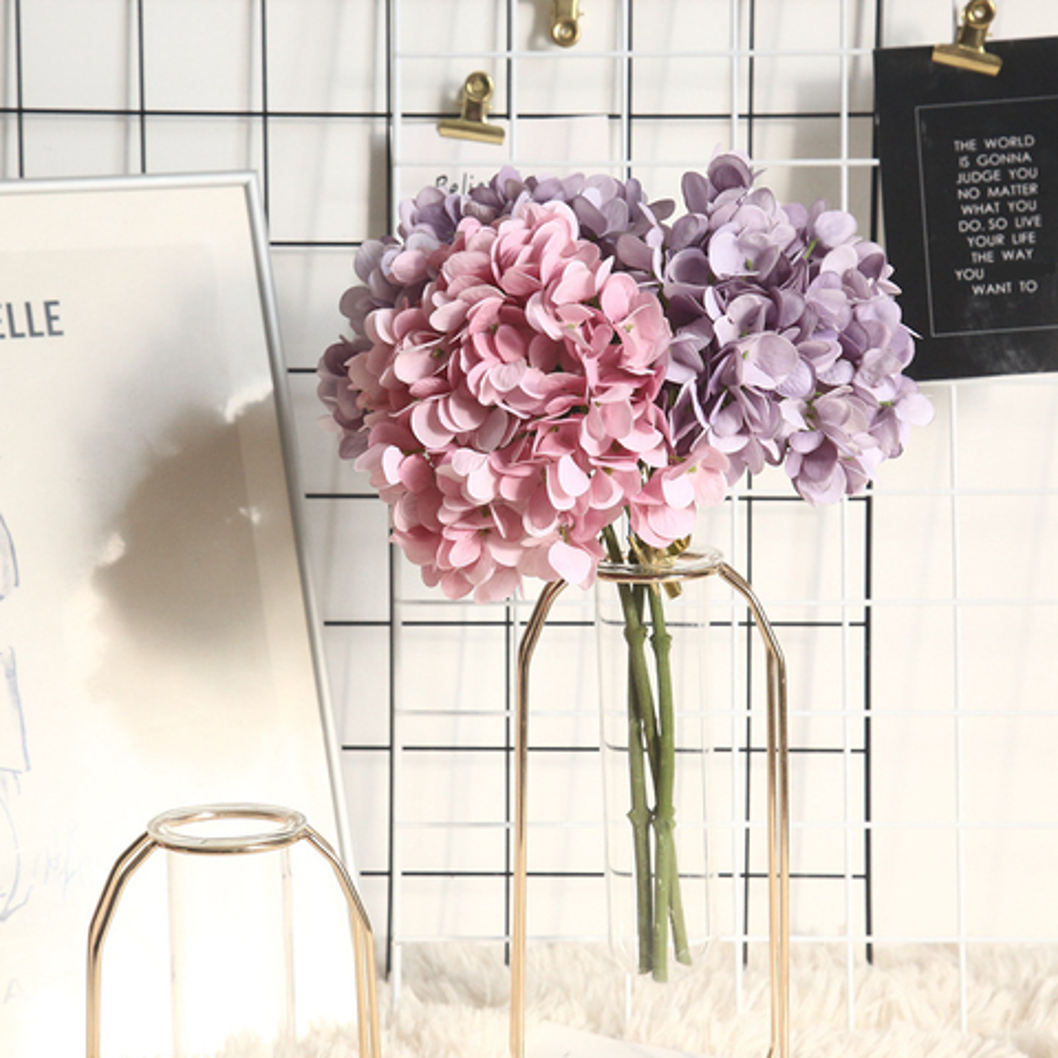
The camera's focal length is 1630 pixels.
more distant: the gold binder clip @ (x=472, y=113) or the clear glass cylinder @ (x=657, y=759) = gold binder clip
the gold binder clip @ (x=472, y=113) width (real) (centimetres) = 3
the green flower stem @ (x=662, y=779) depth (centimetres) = 64
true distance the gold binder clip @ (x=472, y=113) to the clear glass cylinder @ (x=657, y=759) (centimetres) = 33
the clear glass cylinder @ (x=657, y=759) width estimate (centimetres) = 4
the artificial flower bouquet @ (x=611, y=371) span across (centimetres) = 21
